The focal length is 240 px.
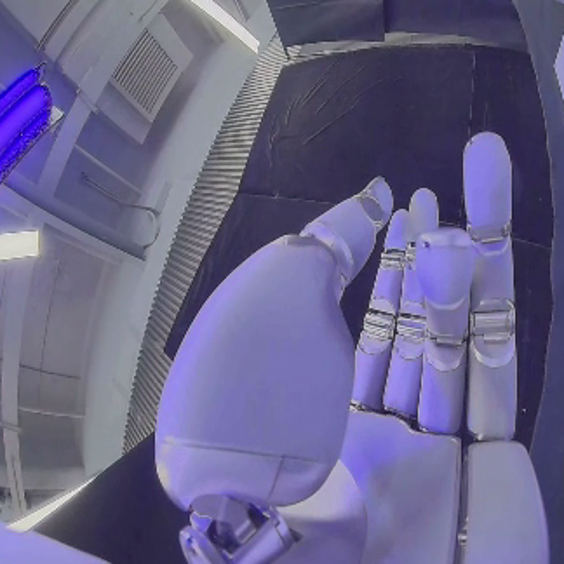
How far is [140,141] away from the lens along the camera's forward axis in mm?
1729

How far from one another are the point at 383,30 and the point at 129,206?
2096 millimetres

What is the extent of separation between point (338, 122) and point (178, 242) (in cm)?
114.8

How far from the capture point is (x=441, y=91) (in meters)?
0.658

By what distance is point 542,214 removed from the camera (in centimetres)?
41.2

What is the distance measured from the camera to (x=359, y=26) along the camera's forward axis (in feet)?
2.856

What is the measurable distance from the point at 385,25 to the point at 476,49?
450 mm

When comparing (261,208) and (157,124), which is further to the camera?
(157,124)

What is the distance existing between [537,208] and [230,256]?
123.8 cm

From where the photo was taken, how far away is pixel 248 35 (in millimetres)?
1537

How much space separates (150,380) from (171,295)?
475mm

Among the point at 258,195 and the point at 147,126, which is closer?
the point at 258,195

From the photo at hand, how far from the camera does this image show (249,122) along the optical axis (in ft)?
4.361

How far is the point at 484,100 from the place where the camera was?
21.74 inches

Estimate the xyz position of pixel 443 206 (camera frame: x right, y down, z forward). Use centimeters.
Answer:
(49.1, -19.2, 60.4)

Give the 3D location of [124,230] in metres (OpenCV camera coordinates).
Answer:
(-1.359, -0.329, 1.827)

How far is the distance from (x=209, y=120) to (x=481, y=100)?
173.8cm

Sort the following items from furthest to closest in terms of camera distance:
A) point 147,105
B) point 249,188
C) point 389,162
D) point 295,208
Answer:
point 147,105 → point 249,188 → point 295,208 → point 389,162

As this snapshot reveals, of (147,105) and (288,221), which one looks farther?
(147,105)

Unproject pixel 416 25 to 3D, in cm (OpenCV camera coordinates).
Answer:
(56.8, -97.9, 73.0)

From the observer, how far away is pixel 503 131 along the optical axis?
50.4 centimetres

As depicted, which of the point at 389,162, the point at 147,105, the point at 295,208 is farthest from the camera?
the point at 147,105

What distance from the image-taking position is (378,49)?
0.867 meters
